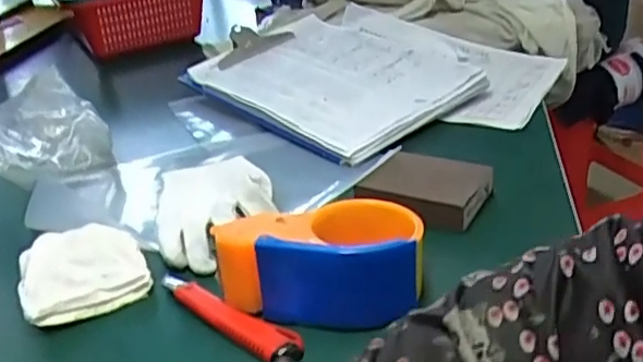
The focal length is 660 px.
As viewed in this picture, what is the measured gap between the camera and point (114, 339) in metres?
0.45

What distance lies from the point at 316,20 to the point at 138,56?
30.4cm

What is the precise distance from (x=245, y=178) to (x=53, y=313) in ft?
0.63

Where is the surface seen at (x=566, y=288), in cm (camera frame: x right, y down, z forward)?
(10.3, 4.5, 28.0)

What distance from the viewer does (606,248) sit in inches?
11.21

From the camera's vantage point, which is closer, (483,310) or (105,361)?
(483,310)

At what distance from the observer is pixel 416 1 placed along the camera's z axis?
92.0 centimetres

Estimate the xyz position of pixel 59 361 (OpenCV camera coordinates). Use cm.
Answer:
(-17.3, 11.9, 44.1)

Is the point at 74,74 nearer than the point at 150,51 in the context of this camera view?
No

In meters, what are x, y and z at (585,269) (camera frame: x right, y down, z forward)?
(0.112, 0.038, 0.281)

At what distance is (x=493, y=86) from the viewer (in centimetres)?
77.9

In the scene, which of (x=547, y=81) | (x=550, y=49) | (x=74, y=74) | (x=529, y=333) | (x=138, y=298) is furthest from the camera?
(x=74, y=74)

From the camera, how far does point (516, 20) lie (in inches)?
35.34

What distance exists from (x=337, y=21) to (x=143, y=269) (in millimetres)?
551

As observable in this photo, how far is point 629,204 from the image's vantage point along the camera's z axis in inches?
72.80

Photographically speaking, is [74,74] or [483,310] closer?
[483,310]

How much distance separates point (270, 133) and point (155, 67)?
1.434 ft

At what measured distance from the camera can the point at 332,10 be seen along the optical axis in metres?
0.98

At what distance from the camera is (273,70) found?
829mm

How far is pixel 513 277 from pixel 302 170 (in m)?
0.39

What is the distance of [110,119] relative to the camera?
101.8 cm

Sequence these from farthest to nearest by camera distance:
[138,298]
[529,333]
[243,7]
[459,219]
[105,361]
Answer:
1. [243,7]
2. [459,219]
3. [138,298]
4. [105,361]
5. [529,333]

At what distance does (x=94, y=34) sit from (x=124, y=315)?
66.1 cm
